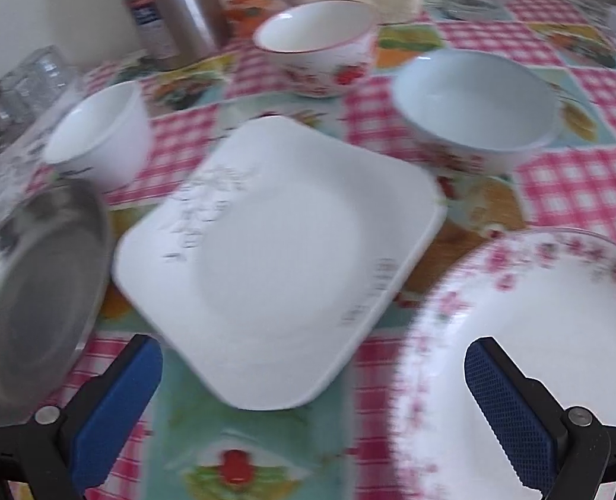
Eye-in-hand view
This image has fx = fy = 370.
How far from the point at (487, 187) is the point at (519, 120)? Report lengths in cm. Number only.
5.4
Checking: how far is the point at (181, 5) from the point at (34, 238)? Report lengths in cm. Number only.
32.8
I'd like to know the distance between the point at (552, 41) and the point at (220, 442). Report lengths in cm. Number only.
49.7
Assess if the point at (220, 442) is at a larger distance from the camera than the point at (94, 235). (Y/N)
N
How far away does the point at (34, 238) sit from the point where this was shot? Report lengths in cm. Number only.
29.9
